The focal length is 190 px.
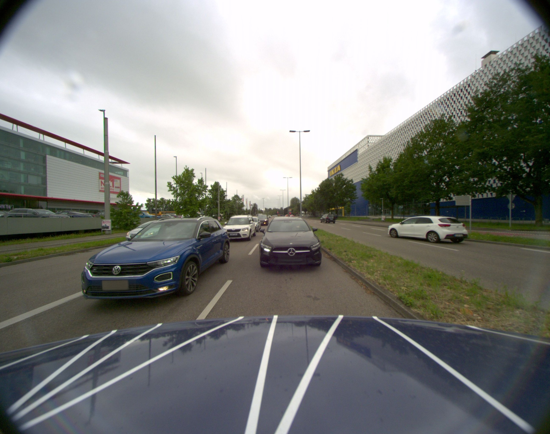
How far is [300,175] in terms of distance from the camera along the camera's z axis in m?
24.6

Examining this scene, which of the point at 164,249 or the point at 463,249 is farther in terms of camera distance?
the point at 463,249

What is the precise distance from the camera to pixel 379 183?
40.9 metres

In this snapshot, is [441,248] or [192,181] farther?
[192,181]

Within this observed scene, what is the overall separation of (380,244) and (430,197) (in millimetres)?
26313

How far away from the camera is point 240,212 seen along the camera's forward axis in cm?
7634

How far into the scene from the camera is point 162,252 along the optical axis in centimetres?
377

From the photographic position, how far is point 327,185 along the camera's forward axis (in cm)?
6386

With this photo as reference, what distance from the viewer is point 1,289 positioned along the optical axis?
494 cm

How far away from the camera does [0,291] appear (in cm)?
477

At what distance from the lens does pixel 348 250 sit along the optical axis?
7.45m

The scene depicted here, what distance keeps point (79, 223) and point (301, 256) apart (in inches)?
987

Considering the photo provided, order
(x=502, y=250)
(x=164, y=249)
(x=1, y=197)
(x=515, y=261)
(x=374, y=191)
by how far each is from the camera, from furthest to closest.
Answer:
(x=1, y=197), (x=374, y=191), (x=502, y=250), (x=515, y=261), (x=164, y=249)

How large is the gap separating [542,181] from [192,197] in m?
44.0

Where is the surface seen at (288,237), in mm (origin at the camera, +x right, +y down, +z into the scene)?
(382, 549, 5912)

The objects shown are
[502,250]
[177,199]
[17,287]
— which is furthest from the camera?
[177,199]

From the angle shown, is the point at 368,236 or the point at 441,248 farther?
the point at 368,236

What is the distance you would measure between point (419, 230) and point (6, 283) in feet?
54.7

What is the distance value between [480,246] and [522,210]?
1422 inches

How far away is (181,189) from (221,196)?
55.0ft

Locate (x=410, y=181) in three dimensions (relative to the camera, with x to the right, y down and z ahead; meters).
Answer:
(20.82, -5.86, 30.03)

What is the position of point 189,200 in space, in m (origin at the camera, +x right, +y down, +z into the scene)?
(-14.74, -3.20, 32.78)

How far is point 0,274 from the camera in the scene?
631cm
